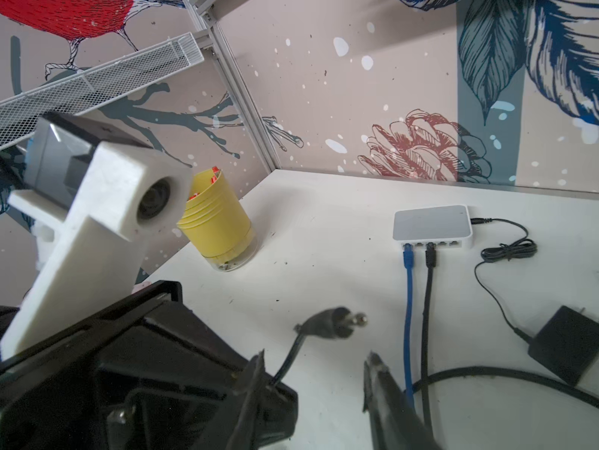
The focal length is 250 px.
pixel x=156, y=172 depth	98 mm
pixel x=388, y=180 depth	509 mm
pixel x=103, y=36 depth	536 mm
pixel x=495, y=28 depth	315 mm
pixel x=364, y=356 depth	285 mm
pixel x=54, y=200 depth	102 mm
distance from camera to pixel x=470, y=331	257 mm
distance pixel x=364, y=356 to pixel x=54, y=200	288 mm
